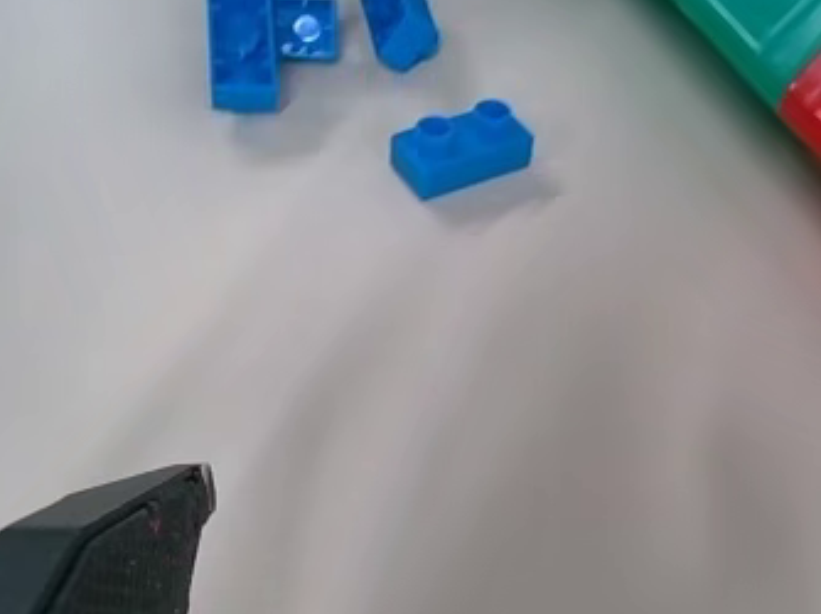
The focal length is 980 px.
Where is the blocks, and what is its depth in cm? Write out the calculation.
Location: (465, 148)
Endpoints: (396, 170), (524, 126)
Size in the image = √((524 - 396)² + (170 - 126)²) = 135 px
Real size ≈ 3.3 cm
Depth = focal length · real size / size in the image = 980 · 3.3 / 135 = 24.0 cm
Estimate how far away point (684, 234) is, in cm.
23.3
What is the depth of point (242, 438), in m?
0.182
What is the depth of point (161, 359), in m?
0.192
